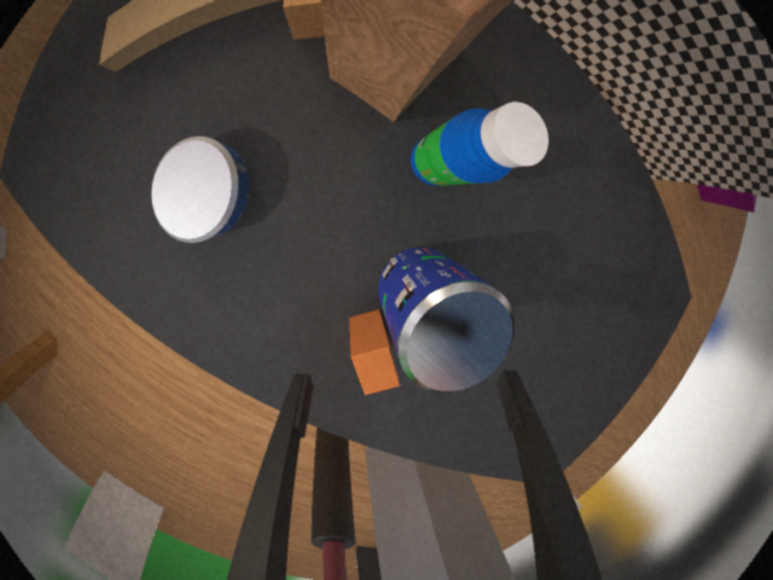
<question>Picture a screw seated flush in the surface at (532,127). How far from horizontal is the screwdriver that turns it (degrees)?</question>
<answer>90</answer>
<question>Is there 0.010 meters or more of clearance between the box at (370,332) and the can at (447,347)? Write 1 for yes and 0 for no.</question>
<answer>0</answer>
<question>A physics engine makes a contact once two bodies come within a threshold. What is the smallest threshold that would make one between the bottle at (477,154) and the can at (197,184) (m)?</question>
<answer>0.136</answer>
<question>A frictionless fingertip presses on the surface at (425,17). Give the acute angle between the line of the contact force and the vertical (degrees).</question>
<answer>90</answer>
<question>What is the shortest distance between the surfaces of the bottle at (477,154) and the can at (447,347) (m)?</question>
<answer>0.054</answer>
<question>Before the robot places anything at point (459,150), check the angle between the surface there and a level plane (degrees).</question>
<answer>71</answer>
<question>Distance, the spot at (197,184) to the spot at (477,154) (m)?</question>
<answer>0.194</answer>
